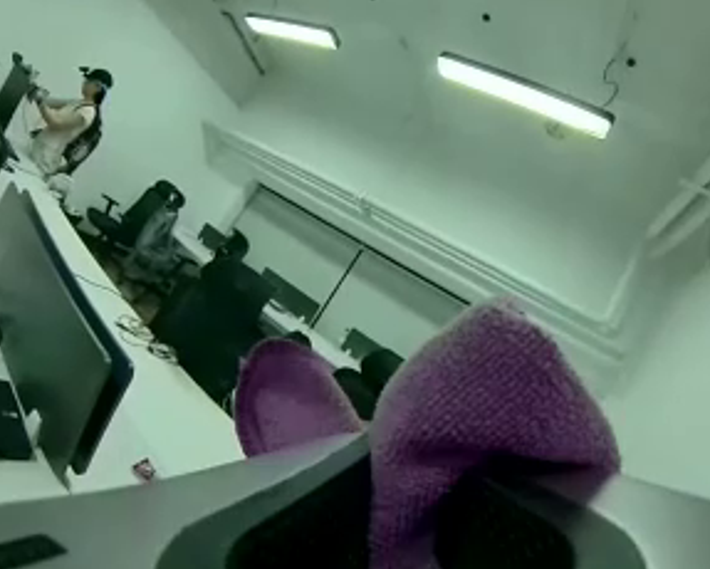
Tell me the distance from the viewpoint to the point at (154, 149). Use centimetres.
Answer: 426.8 centimetres
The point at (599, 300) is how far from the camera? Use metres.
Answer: 2.825 metres
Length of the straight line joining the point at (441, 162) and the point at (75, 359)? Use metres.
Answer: 3.637 metres
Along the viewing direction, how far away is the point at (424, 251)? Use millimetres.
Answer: 3558 millimetres
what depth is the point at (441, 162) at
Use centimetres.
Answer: 363.5 centimetres
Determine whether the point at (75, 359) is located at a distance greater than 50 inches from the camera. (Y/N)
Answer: N
